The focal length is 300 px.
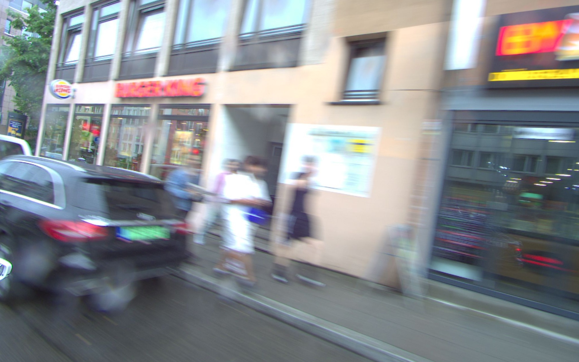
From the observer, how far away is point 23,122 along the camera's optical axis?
30329 millimetres

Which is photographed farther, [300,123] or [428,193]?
[300,123]

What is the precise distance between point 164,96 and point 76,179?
561cm

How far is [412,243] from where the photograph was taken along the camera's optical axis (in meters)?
4.45

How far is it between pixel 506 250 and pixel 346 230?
9.04ft

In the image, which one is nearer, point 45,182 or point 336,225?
point 45,182

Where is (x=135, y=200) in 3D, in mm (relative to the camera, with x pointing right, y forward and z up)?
(-1717, 3295, -120)

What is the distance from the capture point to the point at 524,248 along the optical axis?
5.03 metres

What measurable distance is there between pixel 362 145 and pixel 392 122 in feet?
1.96

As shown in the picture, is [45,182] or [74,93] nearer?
[45,182]

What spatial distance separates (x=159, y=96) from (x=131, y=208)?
5.76 metres

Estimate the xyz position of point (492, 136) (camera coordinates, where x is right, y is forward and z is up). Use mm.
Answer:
(2896, 4274, 730)

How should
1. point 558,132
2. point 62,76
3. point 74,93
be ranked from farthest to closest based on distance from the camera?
1. point 62,76
2. point 74,93
3. point 558,132

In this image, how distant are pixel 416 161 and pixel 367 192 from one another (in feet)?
2.94

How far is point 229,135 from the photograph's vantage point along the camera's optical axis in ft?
23.8

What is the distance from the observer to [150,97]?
328 inches

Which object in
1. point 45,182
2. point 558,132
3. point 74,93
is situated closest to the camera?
point 45,182

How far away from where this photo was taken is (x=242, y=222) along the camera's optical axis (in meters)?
3.96

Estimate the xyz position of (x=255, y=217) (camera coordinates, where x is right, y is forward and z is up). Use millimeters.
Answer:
(-454, 3863, -348)

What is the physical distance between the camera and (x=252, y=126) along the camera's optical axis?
26.1 feet

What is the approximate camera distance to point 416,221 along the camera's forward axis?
14.8ft

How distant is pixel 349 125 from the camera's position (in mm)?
5271

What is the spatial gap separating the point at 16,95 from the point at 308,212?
45926 millimetres
